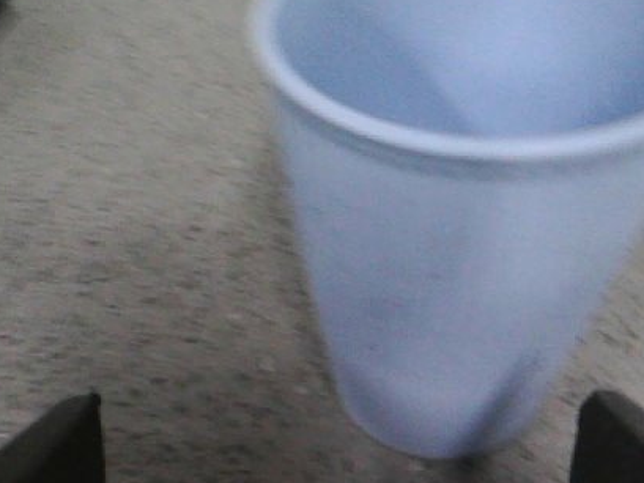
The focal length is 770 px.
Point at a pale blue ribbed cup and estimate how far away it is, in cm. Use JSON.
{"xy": [496, 87], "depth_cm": 18.3}
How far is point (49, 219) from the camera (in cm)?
25.9
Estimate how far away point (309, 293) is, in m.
0.233
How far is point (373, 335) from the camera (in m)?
0.156
